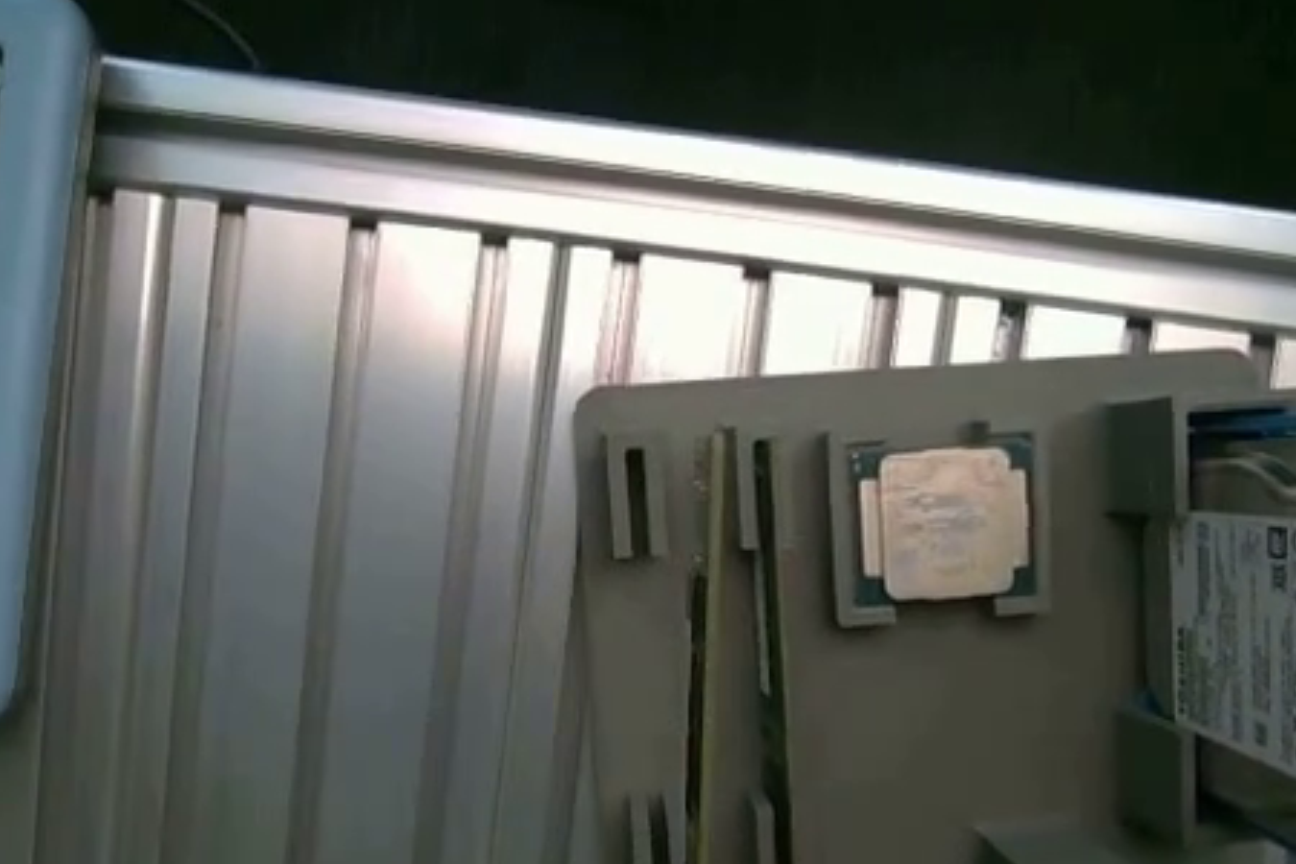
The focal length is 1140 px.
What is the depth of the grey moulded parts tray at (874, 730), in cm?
35.0
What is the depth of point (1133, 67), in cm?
115.0
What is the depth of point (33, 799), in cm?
35.2
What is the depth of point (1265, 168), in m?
1.158
